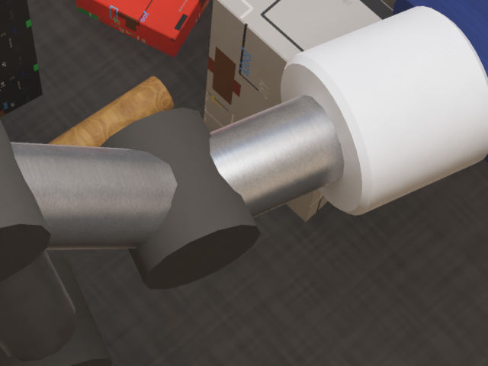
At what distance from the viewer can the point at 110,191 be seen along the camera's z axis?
50.6 centimetres

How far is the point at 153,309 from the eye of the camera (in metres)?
0.830

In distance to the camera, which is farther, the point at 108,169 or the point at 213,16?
the point at 213,16

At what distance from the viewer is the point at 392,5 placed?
0.904 metres

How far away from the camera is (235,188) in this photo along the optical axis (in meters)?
0.543

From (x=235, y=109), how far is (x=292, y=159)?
26.9 cm

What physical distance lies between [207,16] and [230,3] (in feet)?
0.618

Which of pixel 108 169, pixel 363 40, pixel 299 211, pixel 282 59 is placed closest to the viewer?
pixel 108 169

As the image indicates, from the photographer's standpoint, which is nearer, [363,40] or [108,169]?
[108,169]

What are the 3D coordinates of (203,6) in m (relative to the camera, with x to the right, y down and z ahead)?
(-0.028, -0.120, 0.908)

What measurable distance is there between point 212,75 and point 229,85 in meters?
0.015

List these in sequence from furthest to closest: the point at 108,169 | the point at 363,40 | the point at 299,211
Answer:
the point at 299,211 > the point at 363,40 > the point at 108,169

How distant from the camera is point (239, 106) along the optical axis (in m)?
0.809

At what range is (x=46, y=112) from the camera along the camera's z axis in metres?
0.878

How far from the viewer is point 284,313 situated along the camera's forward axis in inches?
32.83

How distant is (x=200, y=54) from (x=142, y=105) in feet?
0.224

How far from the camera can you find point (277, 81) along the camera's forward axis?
0.742 metres

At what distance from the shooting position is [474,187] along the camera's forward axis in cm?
87.6

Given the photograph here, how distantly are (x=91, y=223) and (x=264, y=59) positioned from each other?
25.6 centimetres

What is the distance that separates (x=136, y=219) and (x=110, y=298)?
1.054ft

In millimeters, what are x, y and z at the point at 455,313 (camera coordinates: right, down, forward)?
(133, 82, 841)

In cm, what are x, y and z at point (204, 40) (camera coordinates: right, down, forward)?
(-2.7, -9.6, 90.6)
